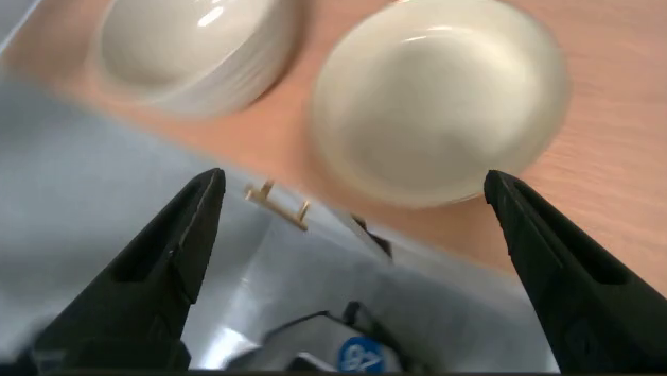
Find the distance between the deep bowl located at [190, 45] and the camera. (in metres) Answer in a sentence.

The deep bowl located at [190, 45] sits about 0.348 metres away.

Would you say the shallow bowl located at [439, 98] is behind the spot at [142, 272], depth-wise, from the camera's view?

yep

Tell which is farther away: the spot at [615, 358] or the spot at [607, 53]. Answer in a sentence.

The spot at [607, 53] is further away.

